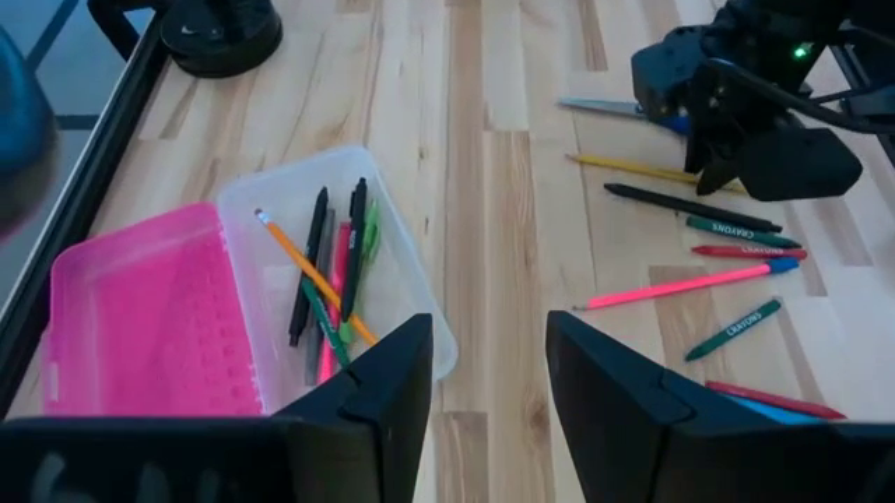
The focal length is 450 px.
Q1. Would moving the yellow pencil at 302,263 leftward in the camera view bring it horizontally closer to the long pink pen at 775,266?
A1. no

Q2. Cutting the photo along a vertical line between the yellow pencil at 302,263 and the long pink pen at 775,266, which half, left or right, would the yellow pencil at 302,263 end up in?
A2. left

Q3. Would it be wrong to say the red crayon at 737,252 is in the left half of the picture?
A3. yes

